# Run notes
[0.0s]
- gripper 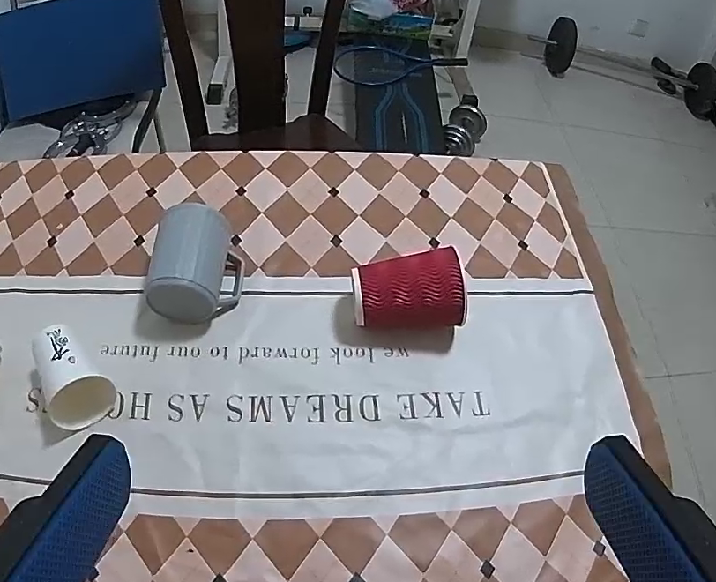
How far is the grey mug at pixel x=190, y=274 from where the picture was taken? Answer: It's about 53.2 centimetres away.
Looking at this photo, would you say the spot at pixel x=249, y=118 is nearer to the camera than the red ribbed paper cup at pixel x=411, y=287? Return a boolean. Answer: false
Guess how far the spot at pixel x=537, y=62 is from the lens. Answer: Its depth is about 249.8 centimetres.
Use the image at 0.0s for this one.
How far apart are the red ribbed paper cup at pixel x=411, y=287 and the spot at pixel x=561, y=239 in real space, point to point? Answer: 29.0 centimetres
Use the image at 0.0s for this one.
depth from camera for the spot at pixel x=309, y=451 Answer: 51.8 centimetres or so.
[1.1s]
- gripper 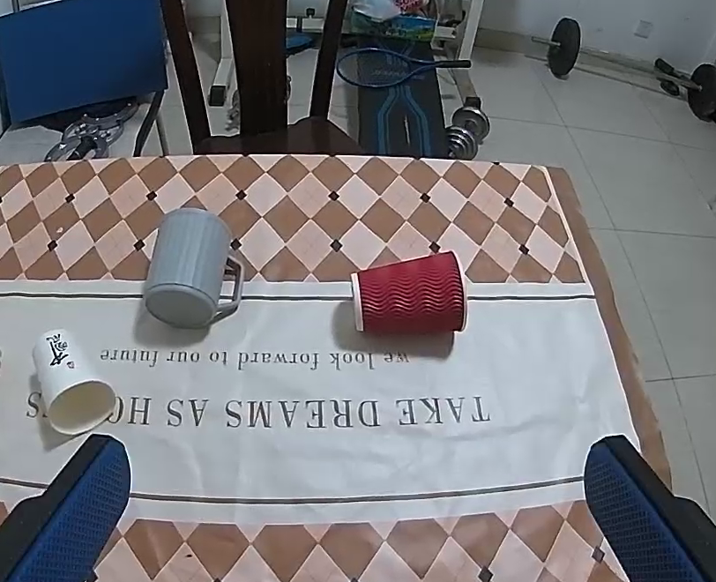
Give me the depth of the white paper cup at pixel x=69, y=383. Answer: Approximately 45.9 centimetres.
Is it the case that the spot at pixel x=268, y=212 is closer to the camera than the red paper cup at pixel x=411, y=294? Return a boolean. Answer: false
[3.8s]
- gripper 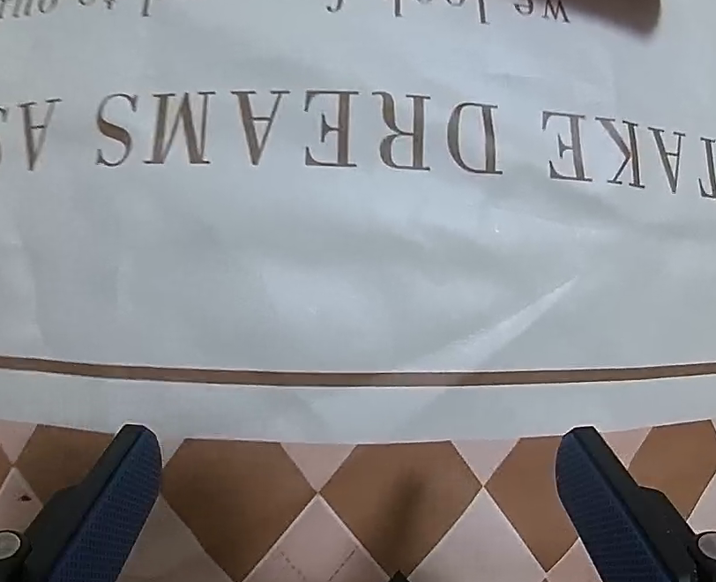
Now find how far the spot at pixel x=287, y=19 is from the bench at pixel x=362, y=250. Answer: It comes to 9.8 centimetres.
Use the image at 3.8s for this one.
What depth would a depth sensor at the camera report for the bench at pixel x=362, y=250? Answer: It's about 19.4 centimetres away.
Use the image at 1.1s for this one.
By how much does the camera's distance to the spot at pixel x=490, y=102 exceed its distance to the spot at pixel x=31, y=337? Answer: by 163.8 centimetres
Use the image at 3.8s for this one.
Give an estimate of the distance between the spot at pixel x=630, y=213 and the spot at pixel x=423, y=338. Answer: It's about 10.2 centimetres.
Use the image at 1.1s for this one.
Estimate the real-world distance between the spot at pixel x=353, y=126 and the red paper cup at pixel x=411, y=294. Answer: It comes to 140.9 centimetres.
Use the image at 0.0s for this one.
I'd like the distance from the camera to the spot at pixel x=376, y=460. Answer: Depth: 52.0 centimetres.
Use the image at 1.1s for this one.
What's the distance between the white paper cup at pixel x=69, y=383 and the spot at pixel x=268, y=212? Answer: approx 34.2 centimetres
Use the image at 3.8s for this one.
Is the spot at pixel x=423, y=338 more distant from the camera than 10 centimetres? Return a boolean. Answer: true
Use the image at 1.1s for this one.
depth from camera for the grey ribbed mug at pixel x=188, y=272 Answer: Close to 53.5 centimetres.
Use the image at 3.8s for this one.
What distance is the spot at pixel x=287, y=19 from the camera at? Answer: Its depth is about 19.5 centimetres.
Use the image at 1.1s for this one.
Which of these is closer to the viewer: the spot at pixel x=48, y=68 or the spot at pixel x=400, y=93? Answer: The nearer one is the spot at pixel x=48, y=68.
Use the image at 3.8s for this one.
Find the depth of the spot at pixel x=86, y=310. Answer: 18.5 centimetres or so.
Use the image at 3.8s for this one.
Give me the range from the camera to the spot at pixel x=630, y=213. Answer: Estimated at 20.3 centimetres.
